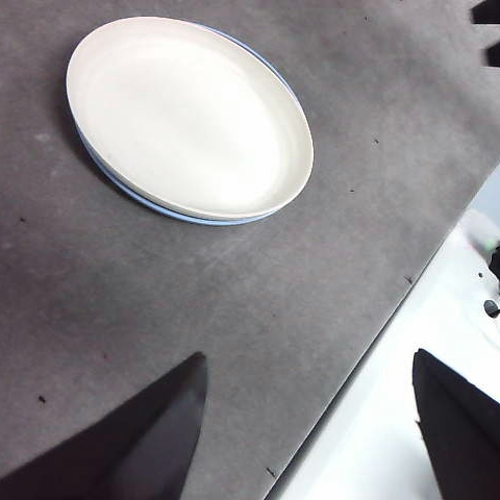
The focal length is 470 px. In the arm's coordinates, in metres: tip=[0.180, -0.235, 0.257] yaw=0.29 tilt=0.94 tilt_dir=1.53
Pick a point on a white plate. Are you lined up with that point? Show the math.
White plate: pixel (188, 117)
Spot straight below the gripper: (169, 456)
Gap right in the picture ≈ -0.025 m, ignoring height (the point only appears right of the landing spot because of the viewpoint)
Gap up in the picture ≈ 0.274 m
Picture right, in the arm's axes = (cos(yaw), sin(yaw)) = (cos(0.29), sin(0.29)) = (0.958, 0.286)
Picture up, in the arm's axes = (-sin(yaw), cos(yaw)) = (-0.286, 0.958)
Move = gap right × picture right + gap up × picture up = -0.025 × (0.958, 0.286) + 0.274 × (-0.286, 0.958) = (-0.102, 0.255) m
Goal = tip + move = (0.180, -0.235) + (-0.102, 0.255) = (0.078, 0.020) m
Length of the move = √((-0.102)² + 0.255²) = 0.275 m
Lined up (within 0.02 m)? 0.275 ≥ 0.02, so no
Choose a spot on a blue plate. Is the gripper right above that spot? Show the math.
Blue plate: pixel (143, 198)
Spot straight below the gripper: (169, 456)
Gap right in the picture ≈ -0.048 m
Gap up in the picture ≈ 0.178 m
Picture right, in the arm's axes = (cos(yaw), sin(yaw)) = (cos(0.29), sin(0.29)) = (0.958, 0.286)
Picture up, in the arm's axes = (-sin(yaw), cos(yaw)) = (-0.286, 0.958)
Move = gap right × picture right + gap up × picture up = -0.048 × (0.958, 0.286) + 0.178 × (-0.286, 0.958) = (-0.097, 0.157) m
Goal = tip + move = (0.180, -0.235) + (-0.097, 0.157) = (0.083, -0.078) m
Length of the move = √((-0.097)² + 0.157²) = 0.185 m
Lined up (within 0.02 m)? 0.185 ≥ 0.02, so no
